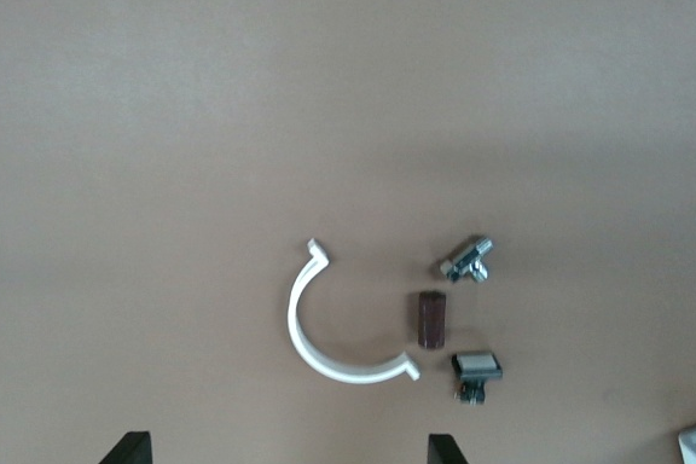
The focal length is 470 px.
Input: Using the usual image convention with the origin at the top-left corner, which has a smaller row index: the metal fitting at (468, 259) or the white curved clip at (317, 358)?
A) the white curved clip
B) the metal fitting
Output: B) the metal fitting
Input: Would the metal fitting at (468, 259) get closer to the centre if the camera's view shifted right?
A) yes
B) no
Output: A) yes
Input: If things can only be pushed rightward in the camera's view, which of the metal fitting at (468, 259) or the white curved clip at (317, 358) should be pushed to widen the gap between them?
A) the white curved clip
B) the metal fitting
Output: B) the metal fitting
